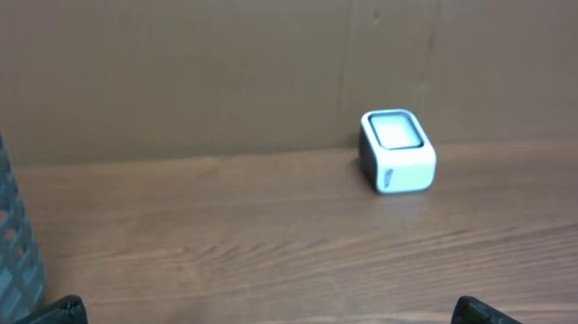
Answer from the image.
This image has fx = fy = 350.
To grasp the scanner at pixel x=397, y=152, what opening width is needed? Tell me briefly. Probably around 11.4 cm.
